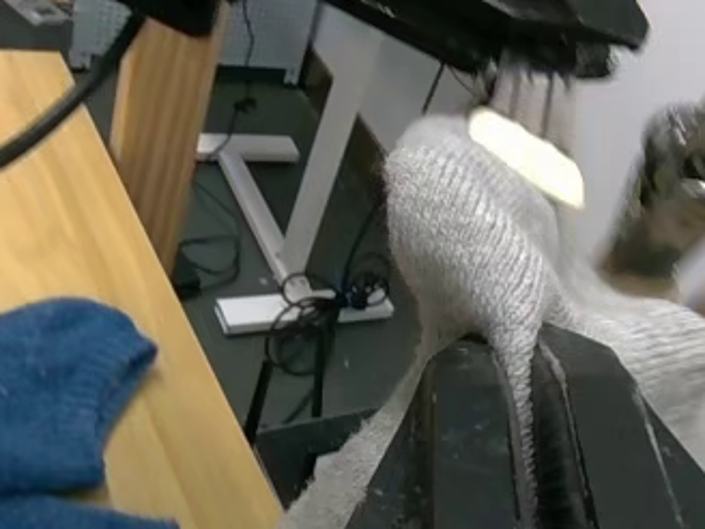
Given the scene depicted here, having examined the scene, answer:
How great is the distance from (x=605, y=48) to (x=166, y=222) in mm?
398

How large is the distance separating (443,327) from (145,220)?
0.429 meters

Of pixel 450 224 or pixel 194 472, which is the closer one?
pixel 450 224

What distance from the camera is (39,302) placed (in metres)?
0.370

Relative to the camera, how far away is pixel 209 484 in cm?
33.5

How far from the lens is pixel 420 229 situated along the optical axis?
98 mm

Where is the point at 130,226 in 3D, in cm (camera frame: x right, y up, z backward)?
(-11.0, 1.9, -43.0)

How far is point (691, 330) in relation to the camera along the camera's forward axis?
0.371 feet

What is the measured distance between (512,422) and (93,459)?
0.274 m

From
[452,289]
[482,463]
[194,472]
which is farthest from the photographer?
[194,472]

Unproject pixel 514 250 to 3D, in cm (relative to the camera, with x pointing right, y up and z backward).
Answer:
(1.9, 0.2, -9.5)

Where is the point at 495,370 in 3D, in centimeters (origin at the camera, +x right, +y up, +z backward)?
(1.4, -1.0, -8.1)

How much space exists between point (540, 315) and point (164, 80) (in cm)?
40.0

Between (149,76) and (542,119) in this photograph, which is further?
(149,76)

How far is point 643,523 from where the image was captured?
0.205 ft

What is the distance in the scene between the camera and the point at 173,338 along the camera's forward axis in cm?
38.4

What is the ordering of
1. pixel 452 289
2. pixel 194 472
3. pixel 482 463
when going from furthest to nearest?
pixel 194 472, pixel 452 289, pixel 482 463

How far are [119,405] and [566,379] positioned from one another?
0.293 metres

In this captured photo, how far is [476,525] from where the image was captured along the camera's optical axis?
6.3 cm

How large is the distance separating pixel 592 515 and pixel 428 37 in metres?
0.097

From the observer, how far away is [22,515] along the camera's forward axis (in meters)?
0.296

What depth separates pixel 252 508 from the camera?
334mm
